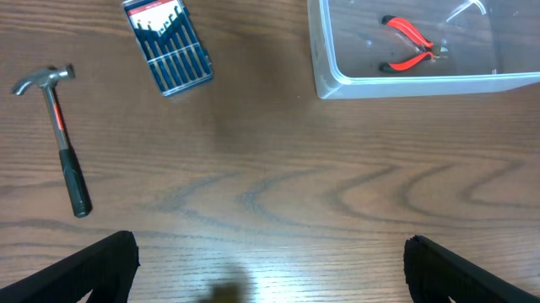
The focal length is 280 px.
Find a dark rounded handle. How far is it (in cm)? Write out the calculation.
Location: (79, 197)
Opposite edges: (66, 149), (84, 215)
Span in the image = sqrt((84 - 66)**2 + (215 - 149)**2) = 68 px
Real span ~ 8.1 cm
Depth = focal length * real span / span in the image = 280 * 8.1 / 68 = 33.4 cm
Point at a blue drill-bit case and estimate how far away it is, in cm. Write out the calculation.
Location: (177, 57)
Opposite edges: (142, 52), (193, 28)
Span in the image = sqrt((193 - 142)**2 + (52 - 28)**2) = 56 px
Real span ~ 7.1 cm
Depth = focal length * real span / span in the image = 280 * 7.1 / 56 = 35.5 cm
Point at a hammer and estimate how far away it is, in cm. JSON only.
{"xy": [45, 77], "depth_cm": 32.8}
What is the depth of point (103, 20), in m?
0.35
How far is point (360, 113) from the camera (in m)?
0.38
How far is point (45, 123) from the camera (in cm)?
32.7
